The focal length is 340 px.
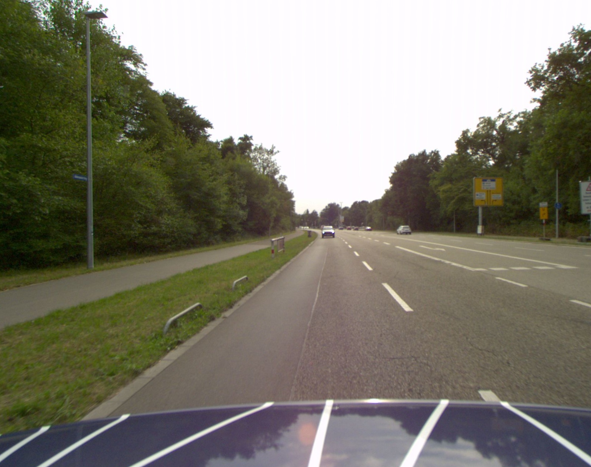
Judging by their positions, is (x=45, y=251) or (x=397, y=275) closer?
(x=397, y=275)

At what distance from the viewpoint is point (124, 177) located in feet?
53.8

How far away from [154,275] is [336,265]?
7.04m

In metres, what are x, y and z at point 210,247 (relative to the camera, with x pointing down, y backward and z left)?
(0.99, -25.53, 5.99)

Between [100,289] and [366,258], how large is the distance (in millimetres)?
11332

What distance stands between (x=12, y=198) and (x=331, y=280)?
10173 mm

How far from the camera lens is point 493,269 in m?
11.4

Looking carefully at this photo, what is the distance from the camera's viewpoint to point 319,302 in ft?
25.2

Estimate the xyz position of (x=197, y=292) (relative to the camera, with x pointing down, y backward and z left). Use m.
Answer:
(1.55, -9.35, 2.50)

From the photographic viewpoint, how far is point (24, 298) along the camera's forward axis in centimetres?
865

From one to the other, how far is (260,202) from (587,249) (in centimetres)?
3269

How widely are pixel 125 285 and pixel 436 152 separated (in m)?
78.6

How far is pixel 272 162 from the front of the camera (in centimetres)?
6463

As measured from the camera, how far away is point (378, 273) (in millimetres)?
11656

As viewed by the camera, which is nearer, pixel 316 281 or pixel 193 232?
pixel 316 281

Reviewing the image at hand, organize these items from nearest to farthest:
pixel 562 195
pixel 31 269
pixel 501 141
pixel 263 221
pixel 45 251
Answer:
pixel 45 251 → pixel 31 269 → pixel 562 195 → pixel 263 221 → pixel 501 141

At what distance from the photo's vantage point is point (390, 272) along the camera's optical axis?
1173cm

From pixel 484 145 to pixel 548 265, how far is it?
4892cm

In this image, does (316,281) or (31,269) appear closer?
(316,281)

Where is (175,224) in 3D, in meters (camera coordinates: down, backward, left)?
(-0.49, -20.16, 6.64)

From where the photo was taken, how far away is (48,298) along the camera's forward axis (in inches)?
342

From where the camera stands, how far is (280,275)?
485 inches

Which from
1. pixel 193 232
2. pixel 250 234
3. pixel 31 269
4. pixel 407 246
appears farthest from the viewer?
pixel 250 234
